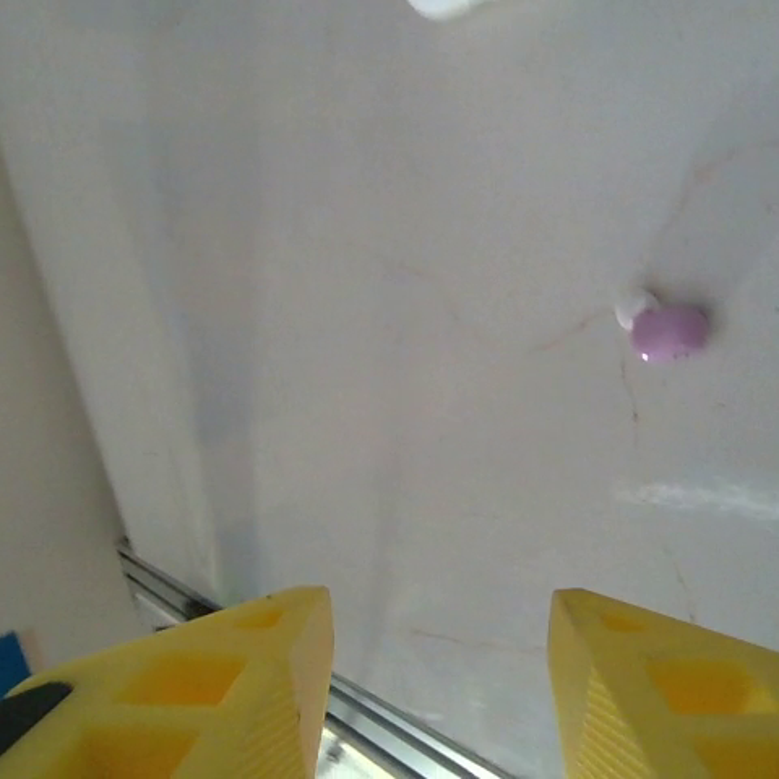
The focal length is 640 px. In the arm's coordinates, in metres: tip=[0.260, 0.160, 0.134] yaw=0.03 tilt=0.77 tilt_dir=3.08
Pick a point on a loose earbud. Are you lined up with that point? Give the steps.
Loose earbud: at (671, 330)
Spot straight below the gripper: (751, 387)
Error right in the picture ≈ -0.022 m
Error up in the picture ≈ 0.014 m
Picture right, in the arm's axes = (cos(yaw), sin(yaw)) = (cos(0.03), sin(0.03)) = (1.000, 0.030)
Picture up, in the arm's axes = (-sin(yaw), cos(yaw)) = (-0.030, 1.000)
Move = error right · picture right + error up · picture up = -0.022 · (1.000, 0.030) + 0.014 · (-0.030, 1.000) = (-0.022, 0.013) m
Target = tip + move = (0.260, 0.160) + (-0.022, 0.013) = (0.238, 0.173) m
Distance to move = √((-0.022)² + 0.013²) = 0.026 m
Lined up (within 0.02 m)? 0.026 ≥ 0.02, so no
